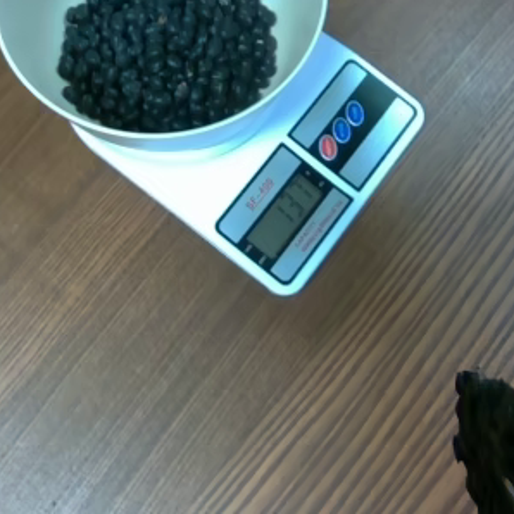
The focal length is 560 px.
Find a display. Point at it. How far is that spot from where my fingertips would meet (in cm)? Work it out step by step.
Where the fingertips would meet: at (202, 403), depth ≈ 9.5 cm
Display: at (287, 213), depth ≈ 33.2 cm
Ahead = object depth - fingertip depth = 33.2 - 9.5 = 23.7 cm
Right of the fingertips ≈ 4.8 cm
Down from the fingertips ≈ -2.9 cm
Distance = √(ahead² + right² + down²) = √(23.7² + 4.8² + (-2.9)²) = 24.4 cm
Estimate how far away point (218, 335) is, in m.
0.333
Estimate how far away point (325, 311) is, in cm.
33.6
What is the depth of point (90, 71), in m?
0.325
